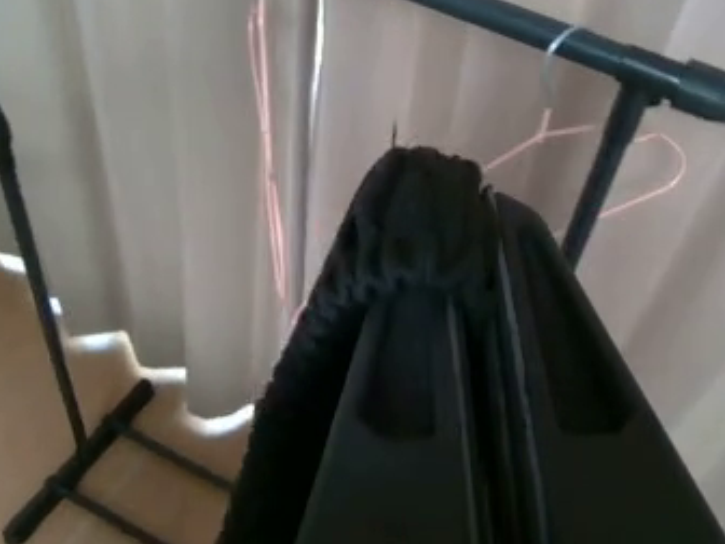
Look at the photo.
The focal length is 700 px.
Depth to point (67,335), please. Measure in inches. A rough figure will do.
69 in
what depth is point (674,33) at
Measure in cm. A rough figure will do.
66 cm
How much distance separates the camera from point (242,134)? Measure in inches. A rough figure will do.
43 in
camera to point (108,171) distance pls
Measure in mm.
1279 mm
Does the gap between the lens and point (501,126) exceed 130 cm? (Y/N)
N
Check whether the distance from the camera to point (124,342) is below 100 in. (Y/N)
Y
